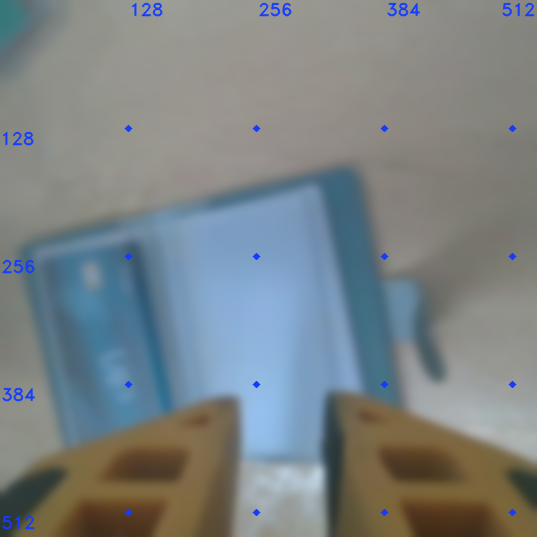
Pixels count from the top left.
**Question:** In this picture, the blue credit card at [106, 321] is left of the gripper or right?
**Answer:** Left.

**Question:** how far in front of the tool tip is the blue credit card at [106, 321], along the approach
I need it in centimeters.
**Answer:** 9.7cm.

